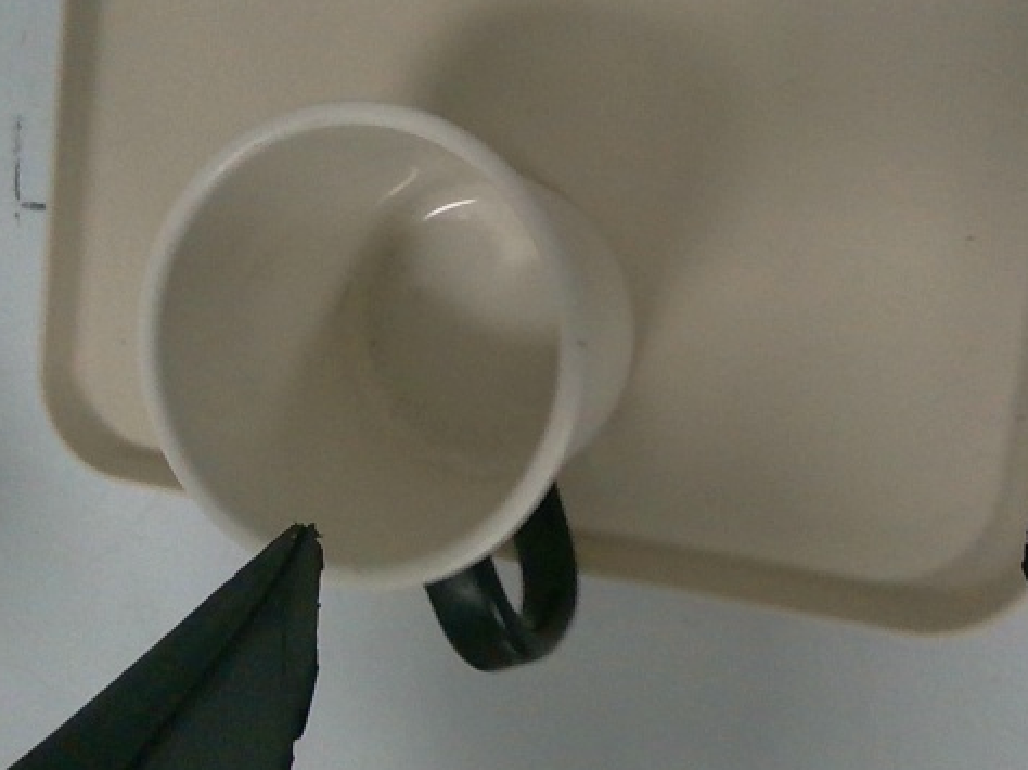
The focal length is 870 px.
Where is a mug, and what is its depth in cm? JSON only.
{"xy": [389, 324], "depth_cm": 25.5}
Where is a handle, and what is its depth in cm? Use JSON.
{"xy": [495, 638], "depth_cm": 17.9}
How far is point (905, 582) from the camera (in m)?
0.225
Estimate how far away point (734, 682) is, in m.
0.241
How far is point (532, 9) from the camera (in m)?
0.244
